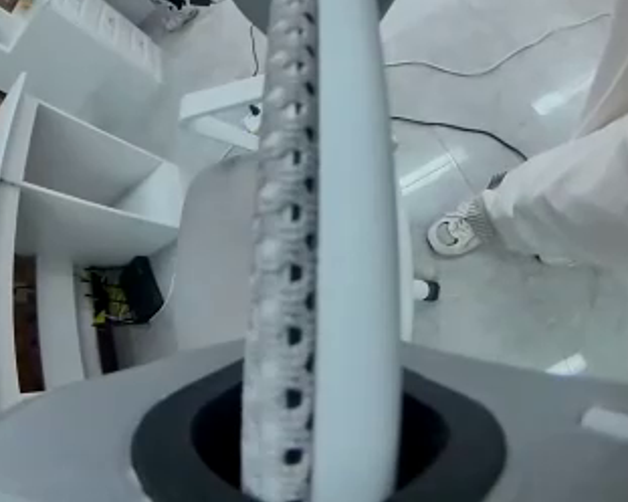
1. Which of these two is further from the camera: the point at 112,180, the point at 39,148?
the point at 112,180
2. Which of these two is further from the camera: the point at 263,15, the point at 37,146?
the point at 37,146
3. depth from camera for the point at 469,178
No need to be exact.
roughly 783 mm
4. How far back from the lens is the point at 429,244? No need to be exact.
roughly 815 mm
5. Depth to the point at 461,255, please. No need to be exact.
roughly 779 mm
